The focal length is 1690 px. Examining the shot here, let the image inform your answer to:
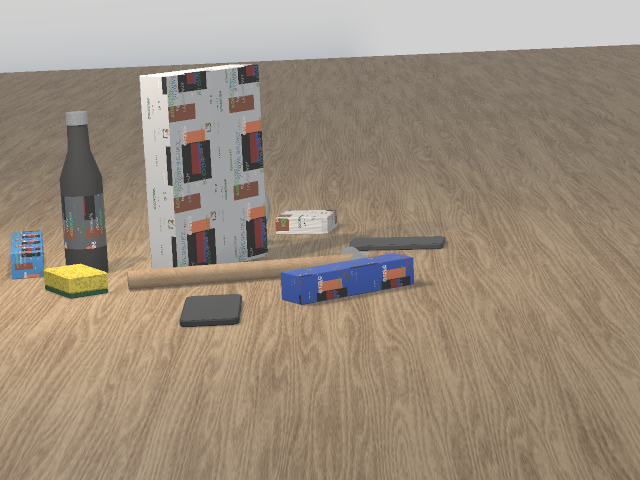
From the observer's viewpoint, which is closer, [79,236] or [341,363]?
[341,363]

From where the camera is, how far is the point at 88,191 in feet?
7.792

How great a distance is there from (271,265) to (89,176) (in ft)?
0.965

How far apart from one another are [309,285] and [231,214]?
1.043ft

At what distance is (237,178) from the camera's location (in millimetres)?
2426

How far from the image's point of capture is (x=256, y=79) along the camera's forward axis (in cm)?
244.4

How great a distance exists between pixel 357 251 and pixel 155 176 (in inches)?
11.75

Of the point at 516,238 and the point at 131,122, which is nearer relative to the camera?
the point at 516,238

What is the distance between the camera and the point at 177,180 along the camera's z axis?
2.328 meters

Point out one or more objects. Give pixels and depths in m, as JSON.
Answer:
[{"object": "bottle", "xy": [82, 199], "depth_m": 2.374}, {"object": "box", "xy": [27, 255], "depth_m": 2.396}]

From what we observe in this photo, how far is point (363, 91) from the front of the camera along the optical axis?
17.171 ft

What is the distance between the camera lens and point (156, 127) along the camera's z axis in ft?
7.619

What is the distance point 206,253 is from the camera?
2385 mm

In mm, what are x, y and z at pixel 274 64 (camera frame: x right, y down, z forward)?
(-179, -691, 6656)

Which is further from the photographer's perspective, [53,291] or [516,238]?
[516,238]

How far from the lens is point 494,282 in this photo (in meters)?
2.223

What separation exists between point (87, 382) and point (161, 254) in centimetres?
57.5

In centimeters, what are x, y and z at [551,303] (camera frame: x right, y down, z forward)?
(28.5, 7.8, 208.0)
